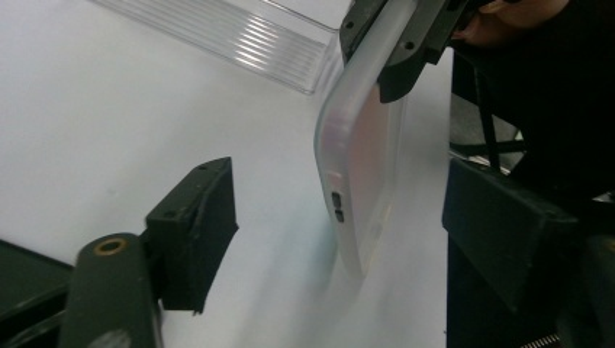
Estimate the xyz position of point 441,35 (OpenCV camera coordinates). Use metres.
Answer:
(0.050, -0.052, 0.117)

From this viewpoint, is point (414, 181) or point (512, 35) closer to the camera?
point (512, 35)

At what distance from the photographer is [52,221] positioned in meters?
0.188

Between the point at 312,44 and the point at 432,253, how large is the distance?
10.19 inches

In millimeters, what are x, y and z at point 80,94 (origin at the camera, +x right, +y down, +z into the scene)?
(-175, -61, 240)

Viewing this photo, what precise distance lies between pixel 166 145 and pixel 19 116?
97mm

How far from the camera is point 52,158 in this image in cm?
20.8

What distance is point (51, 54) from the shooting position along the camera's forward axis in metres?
0.252

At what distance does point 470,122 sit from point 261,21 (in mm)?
1201

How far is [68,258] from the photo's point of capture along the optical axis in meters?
0.179

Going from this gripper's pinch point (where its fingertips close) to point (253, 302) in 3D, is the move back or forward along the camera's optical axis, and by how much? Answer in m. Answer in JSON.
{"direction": "forward", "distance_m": 0.085}

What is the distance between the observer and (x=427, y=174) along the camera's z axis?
1.001 feet

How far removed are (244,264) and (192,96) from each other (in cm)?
15.3

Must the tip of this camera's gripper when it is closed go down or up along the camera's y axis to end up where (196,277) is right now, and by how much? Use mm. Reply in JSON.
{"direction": "down", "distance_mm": 23}

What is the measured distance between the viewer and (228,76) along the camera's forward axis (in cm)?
29.7

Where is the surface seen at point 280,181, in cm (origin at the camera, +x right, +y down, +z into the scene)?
(-2.1, 0.6, 25.1)

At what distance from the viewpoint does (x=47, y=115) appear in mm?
223

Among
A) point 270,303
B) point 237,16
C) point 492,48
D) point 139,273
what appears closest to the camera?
point 139,273

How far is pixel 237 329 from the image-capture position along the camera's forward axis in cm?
18.5

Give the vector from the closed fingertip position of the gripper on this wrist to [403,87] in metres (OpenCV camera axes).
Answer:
(0.025, -0.033, 0.002)

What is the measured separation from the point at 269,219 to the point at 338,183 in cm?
13.1

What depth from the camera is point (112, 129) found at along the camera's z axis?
0.232m

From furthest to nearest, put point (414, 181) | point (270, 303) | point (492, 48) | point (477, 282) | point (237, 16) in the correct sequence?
point (237, 16) → point (414, 181) → point (477, 282) → point (492, 48) → point (270, 303)

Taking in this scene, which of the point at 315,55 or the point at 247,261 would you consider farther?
the point at 315,55

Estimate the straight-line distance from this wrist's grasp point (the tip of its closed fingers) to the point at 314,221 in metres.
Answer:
0.134

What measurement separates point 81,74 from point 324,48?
24.1cm

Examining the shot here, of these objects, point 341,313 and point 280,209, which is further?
point 280,209
